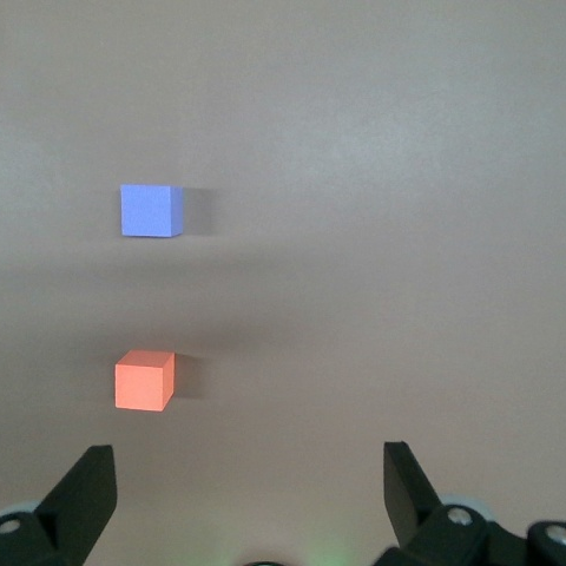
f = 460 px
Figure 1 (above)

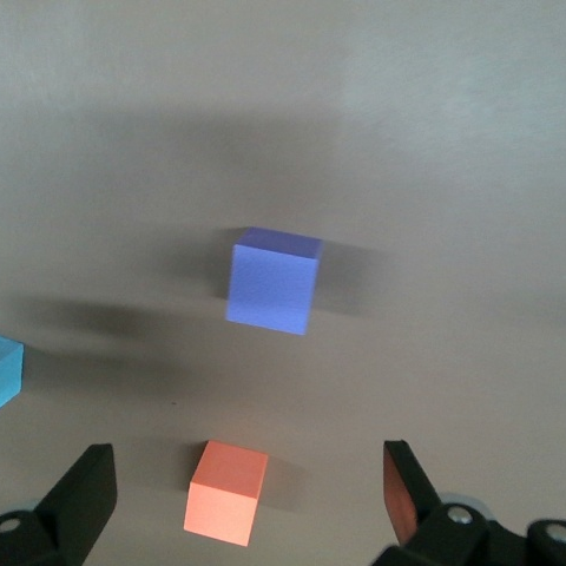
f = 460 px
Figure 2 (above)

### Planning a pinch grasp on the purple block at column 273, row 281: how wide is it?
61mm

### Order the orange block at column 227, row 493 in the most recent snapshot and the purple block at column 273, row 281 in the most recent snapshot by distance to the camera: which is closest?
The purple block

